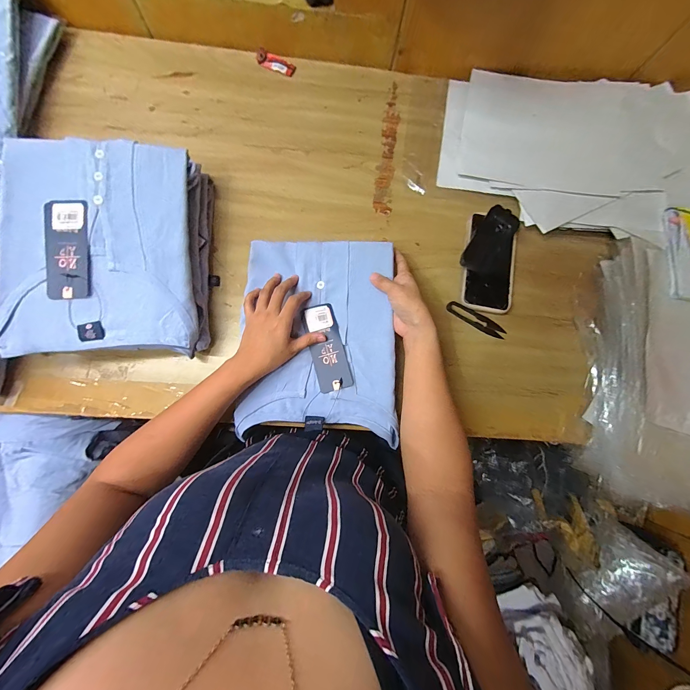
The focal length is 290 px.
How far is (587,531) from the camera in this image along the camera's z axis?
61.2cm

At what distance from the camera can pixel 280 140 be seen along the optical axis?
1.570 ft

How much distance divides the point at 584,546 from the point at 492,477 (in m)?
0.201

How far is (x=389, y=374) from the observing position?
389 millimetres

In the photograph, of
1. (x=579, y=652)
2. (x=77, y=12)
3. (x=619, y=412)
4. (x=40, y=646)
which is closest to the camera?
(x=40, y=646)

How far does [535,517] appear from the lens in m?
0.600

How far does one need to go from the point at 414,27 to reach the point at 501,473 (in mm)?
904

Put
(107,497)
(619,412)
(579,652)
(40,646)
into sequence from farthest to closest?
(579,652) → (619,412) → (107,497) → (40,646)

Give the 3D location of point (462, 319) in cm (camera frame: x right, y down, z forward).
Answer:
(18.2, -4.0, 44.9)

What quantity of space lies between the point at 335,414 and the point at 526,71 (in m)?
0.656

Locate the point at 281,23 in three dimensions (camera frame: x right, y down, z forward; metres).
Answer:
(-0.098, -0.498, 0.451)

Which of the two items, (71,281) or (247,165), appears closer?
(71,281)

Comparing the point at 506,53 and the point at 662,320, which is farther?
the point at 506,53

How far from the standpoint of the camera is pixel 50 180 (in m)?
0.353

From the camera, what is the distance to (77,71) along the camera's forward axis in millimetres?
463

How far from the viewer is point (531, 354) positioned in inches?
17.72

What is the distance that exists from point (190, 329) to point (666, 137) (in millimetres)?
796

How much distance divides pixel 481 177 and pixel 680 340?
36.6cm

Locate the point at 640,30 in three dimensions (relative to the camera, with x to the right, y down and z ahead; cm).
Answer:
(43.7, -46.6, 43.0)

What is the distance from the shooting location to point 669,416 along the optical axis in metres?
0.382

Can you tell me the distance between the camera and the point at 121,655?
139 mm

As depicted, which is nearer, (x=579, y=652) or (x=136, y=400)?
(x=136, y=400)

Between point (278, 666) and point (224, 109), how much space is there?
0.657m
